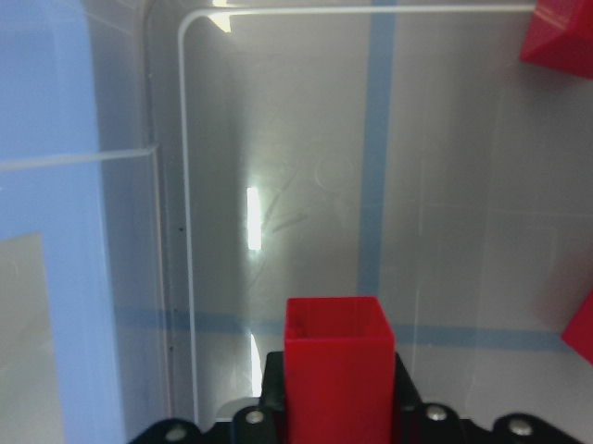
Input: what depth is the surface at x=74, y=334 at
In cm, please. A rough figure will do. Answer in JSON.
Output: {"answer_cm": 19}
Input: what depth is the surface at x=485, y=216 at
In cm, please. A rough figure will do. Answer in JSON.
Output: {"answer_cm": 20}
Input: What's the camera's distance to the surface at x=123, y=209? In cm, please. A rough figure will do. Answer in JSON.
Output: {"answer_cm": 19}
Input: camera to the surface at x=138, y=326 distance pls
In cm, please. A rough figure will do. Answer in JSON.
Output: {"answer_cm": 20}
Input: Range to the surface at x=144, y=31? In cm, please. A rough figure will do. Answer in JSON.
Output: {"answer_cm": 19}
Input: How far is the surface at x=260, y=210 from me, looking through this camera? In cm, please. A rough figure will do. Answer in JSON.
Output: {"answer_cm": 21}
